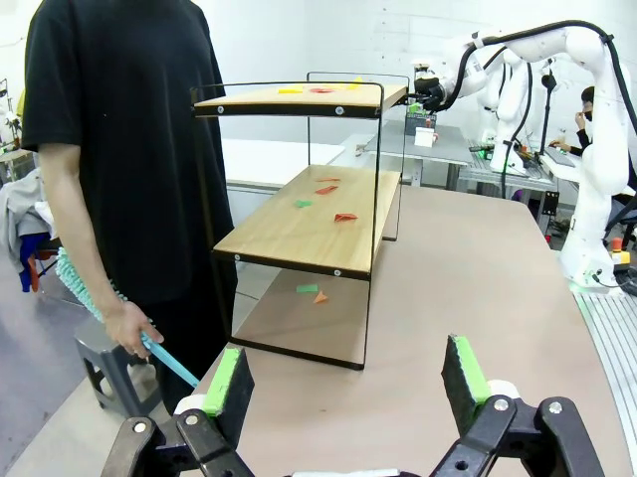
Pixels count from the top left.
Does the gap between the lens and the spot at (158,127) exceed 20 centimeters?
Yes.
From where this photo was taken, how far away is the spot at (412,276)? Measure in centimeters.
68.0
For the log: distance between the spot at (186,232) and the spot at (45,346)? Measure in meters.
1.603
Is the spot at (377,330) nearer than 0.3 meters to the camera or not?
No.
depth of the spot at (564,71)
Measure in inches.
98.5
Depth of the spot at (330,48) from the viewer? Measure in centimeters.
299.5
